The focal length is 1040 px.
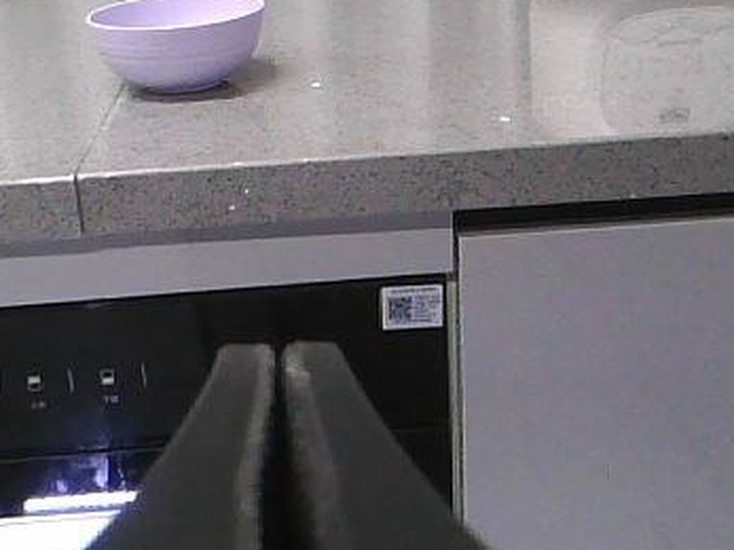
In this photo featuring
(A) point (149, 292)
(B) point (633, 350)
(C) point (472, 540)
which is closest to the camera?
(C) point (472, 540)

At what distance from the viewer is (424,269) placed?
675mm

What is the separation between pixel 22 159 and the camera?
2.116 ft

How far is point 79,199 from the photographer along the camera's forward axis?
616mm

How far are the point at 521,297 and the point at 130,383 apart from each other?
0.260m

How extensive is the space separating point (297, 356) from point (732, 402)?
0.672 metres

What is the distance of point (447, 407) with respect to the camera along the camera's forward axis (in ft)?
2.367

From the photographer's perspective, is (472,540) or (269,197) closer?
(472,540)

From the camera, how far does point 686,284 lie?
691mm

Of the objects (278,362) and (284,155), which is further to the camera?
(284,155)

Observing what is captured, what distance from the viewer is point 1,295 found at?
653 millimetres

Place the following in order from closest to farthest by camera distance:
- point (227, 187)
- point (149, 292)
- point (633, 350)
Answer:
point (227, 187), point (149, 292), point (633, 350)

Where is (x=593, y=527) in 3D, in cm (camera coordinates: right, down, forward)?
(15.5, 17.3, 76.9)

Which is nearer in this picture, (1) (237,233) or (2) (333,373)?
(2) (333,373)

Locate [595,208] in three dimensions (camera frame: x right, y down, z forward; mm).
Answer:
(142, -42, 668)

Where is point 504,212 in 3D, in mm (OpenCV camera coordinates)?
(86, -39, 666)

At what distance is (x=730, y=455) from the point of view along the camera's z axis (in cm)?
75.2

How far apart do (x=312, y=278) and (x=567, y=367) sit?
17.9 centimetres

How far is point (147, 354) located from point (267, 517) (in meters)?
0.606

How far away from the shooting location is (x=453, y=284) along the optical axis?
2.240 ft

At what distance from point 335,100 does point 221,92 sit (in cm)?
9.5

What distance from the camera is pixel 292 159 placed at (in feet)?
2.044

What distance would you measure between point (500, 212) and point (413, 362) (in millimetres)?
116
